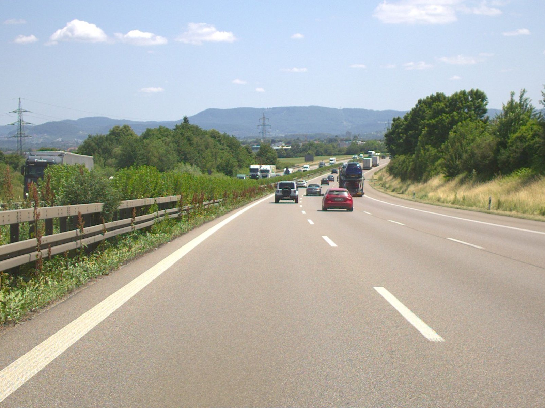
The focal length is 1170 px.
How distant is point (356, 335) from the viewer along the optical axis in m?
12.0

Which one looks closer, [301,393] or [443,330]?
[301,393]

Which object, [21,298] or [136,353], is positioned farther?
[21,298]

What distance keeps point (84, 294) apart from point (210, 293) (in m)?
1.75

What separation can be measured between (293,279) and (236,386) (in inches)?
394

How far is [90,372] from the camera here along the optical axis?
9563 millimetres

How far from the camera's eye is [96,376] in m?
9.32

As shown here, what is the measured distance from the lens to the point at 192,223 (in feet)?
121

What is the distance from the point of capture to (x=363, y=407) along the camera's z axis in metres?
8.13

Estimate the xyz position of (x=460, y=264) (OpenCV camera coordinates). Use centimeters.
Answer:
(378, 120, 2353)

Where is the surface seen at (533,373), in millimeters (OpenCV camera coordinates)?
(2175, 1407, 9736)

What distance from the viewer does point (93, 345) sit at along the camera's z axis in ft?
36.3

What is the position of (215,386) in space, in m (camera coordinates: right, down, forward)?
(-0.43, 1.39, 8.94)

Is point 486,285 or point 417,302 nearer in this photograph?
point 417,302

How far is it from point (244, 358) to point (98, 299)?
18.1ft

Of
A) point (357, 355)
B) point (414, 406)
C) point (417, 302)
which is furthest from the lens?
point (417, 302)

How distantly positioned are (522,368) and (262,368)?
2234 millimetres

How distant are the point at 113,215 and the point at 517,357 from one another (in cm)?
1488

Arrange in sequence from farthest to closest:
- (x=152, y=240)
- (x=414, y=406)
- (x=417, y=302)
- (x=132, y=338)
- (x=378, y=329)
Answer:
(x=152, y=240)
(x=417, y=302)
(x=378, y=329)
(x=132, y=338)
(x=414, y=406)

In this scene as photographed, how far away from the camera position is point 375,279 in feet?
62.9

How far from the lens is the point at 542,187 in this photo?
78128 millimetres

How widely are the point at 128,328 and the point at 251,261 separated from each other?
11.3 metres

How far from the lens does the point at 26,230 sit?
667 inches
